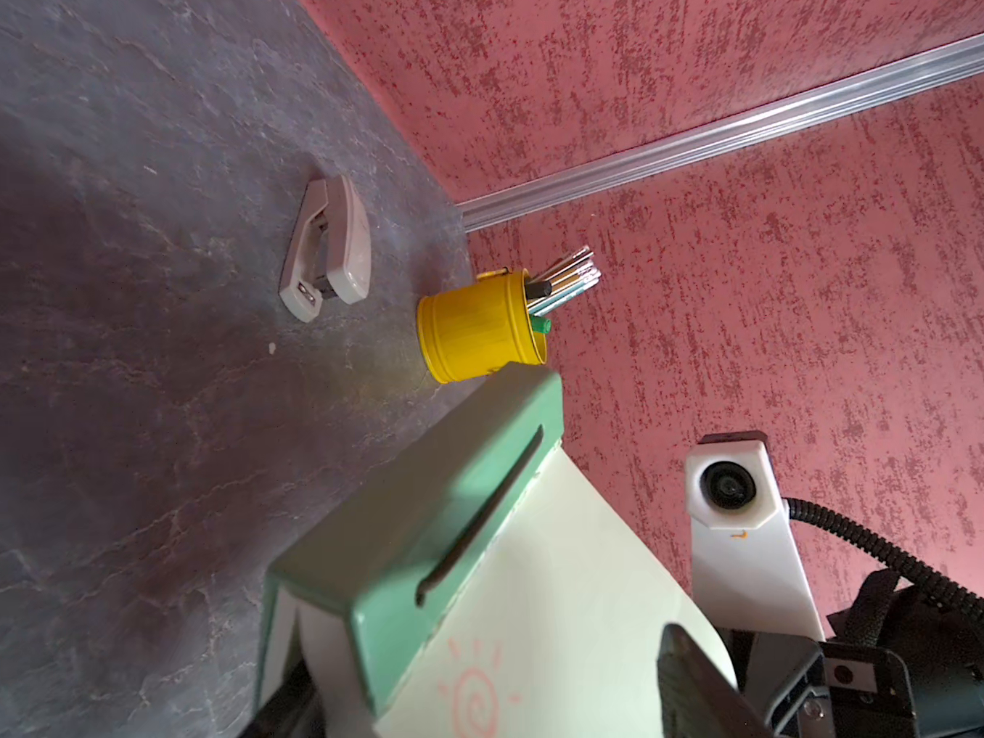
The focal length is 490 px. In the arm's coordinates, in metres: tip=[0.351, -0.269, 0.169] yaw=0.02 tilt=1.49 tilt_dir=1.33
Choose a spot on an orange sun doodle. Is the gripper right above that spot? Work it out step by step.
Orange sun doodle: pixel (474, 712)
Going straight down, the gripper lands at: (492, 653)
Gap right in the image ≈ -0.002 m
Gap up in the image ≈ -0.009 m
Image right, in the arm's axes = (cos(yaw), sin(yaw)) = (cos(0.02), sin(0.02)) = (1.000, 0.020)
Image up, in the arm's axes = (-sin(yaw), cos(yaw)) = (-0.020, 1.000)
Move = gap right · image right + gap up · image up = -0.002 · (1.000, 0.020) + (-0.009) · (-0.020, 1.000) = (-0.002, -0.009) m
Target = tip + move = (0.351, -0.269) + (-0.002, -0.009) = (0.349, -0.278) m
Distance to move = √((-0.002)² + (-0.009)²) = 0.009 m
Lined up (within 0.02 m)? 0.009 < 0.02, so yes
